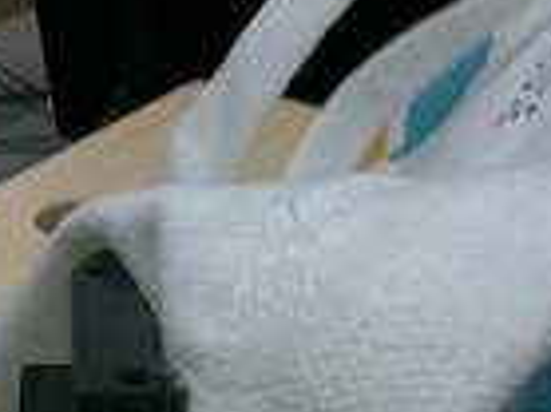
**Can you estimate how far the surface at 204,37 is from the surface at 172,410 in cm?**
around 161.7 centimetres

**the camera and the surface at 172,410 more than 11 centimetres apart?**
no

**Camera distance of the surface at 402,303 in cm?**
around 8.0 centimetres

